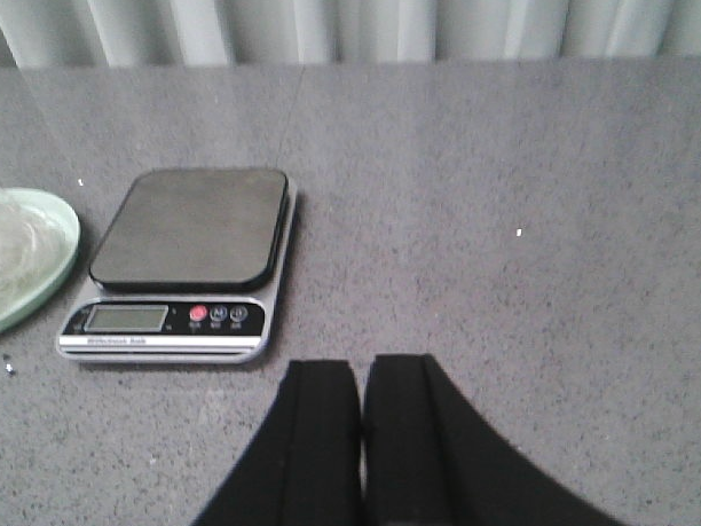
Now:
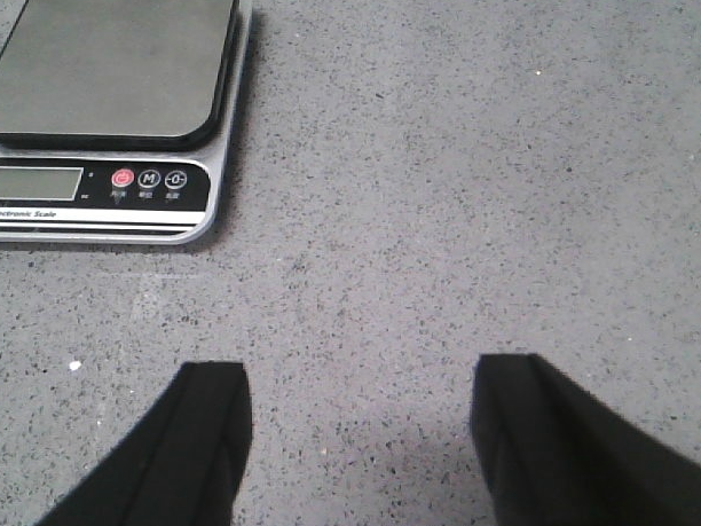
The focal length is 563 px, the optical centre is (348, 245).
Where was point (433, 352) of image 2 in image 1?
hidden
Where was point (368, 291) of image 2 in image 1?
hidden
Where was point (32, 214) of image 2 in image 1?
[128, 341]
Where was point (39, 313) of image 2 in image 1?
[125, 420]
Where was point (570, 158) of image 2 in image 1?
[549, 296]
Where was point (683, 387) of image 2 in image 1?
[655, 477]
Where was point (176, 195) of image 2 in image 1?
[239, 325]
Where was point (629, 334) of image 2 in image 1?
[606, 433]
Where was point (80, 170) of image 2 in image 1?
[166, 308]
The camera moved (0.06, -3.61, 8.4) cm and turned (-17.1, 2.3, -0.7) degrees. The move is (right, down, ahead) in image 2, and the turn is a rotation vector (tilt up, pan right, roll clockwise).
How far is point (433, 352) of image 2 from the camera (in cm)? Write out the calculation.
Match in image 1: hidden, so can't triangulate
Estimated depth ≈ 28.2 cm
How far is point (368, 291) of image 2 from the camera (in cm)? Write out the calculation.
Match in image 1: hidden, so can't triangulate
Estimated depth ≈ 29.9 cm
